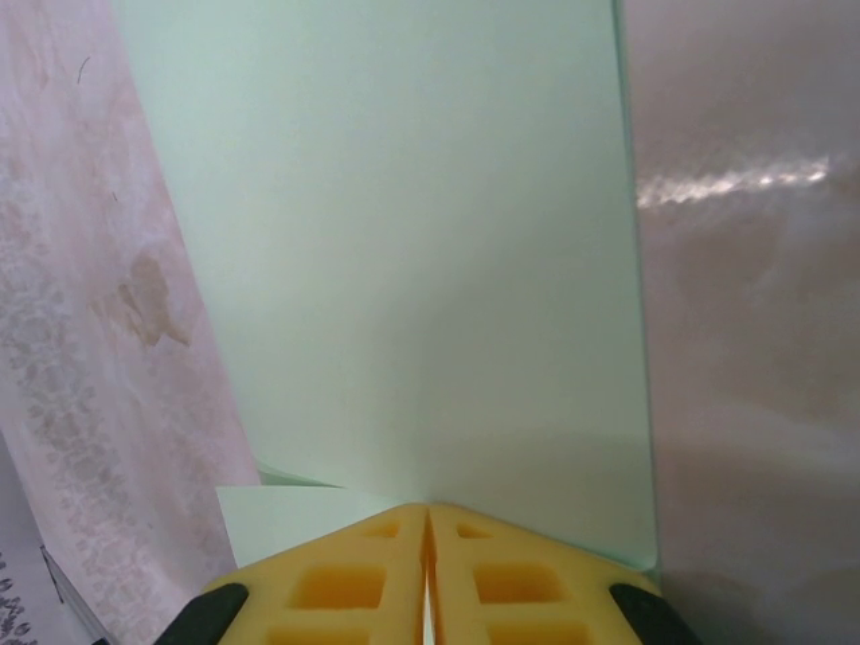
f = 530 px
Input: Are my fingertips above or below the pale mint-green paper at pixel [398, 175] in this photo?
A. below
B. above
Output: A
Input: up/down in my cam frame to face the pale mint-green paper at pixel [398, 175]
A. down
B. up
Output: B
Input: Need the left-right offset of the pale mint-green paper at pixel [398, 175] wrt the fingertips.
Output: 0.2 in left
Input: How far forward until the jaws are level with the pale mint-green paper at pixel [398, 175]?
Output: 0.4 in
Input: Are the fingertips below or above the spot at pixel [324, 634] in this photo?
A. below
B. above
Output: B
